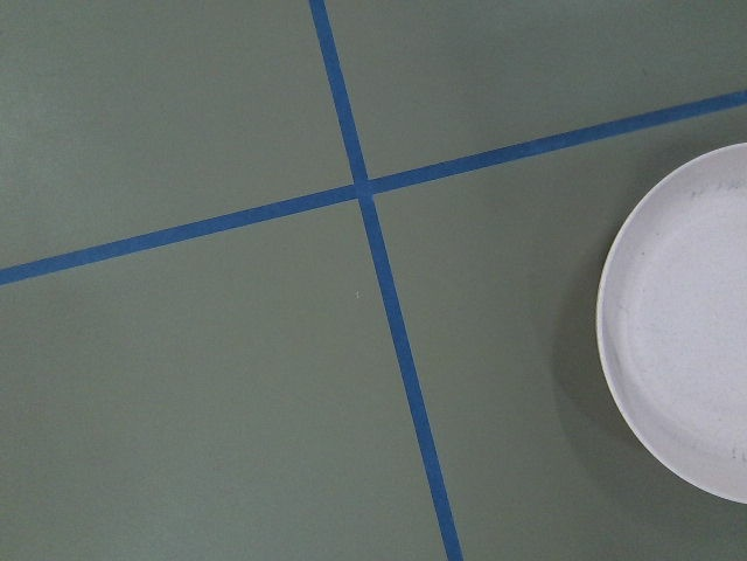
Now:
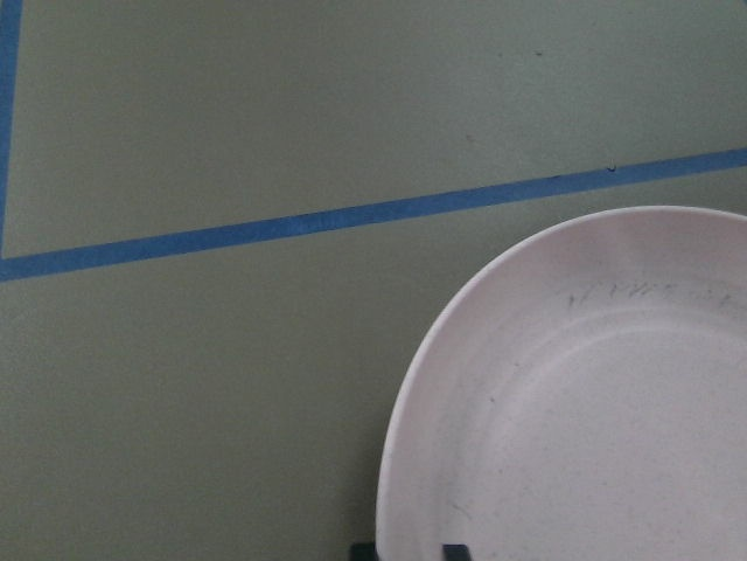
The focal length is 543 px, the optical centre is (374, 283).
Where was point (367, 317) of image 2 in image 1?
[580, 205]
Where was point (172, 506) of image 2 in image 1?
[488, 309]
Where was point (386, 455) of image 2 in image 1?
[607, 286]
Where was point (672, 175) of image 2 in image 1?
out of view
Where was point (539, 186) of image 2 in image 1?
[689, 109]
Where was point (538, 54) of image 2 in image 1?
out of view
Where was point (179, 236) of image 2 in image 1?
[466, 159]
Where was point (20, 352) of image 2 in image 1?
[393, 235]
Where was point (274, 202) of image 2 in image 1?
[520, 131]
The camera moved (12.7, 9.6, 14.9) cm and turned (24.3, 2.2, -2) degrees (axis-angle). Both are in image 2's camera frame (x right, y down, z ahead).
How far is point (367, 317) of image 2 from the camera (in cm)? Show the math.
Match in image 1: (580, 205)
Lens distortion: small
Corrected for the turn = (580, 205) rotated by (-24.3, -2.2, 2) degrees = (561, 447)
Disparity in x = 561 - 367 = 194 px
Pixels from centre = 561 - 374 = 187 px
Depth = (focal length · move right - pixels from centre · move ahead) / disparity = (543 · 12.7 - 187 · 14.9) / 194 = (6896.1 - 2786.3) / 194 = 4109.8 / 194 = 21.2 cm
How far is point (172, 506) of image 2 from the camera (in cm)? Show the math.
Match in image 1: (488, 309)
Lens distortion: small
Corrected for the turn = (488, 309) rotated by (-24.3, -2.2, 2) degrees = (473, 563)
Disparity in x = 473 - 172 = 301 px
Pixels from centre = 473 - 374 = 99 px
Depth = (focal length · move right - pixels from centre · move ahead) / disparity = (543 · 12.7 - 99 · 14.9) / 301 = (6896.1 - 1475.1) / 301 = 5421 / 301 = 18.0 cm
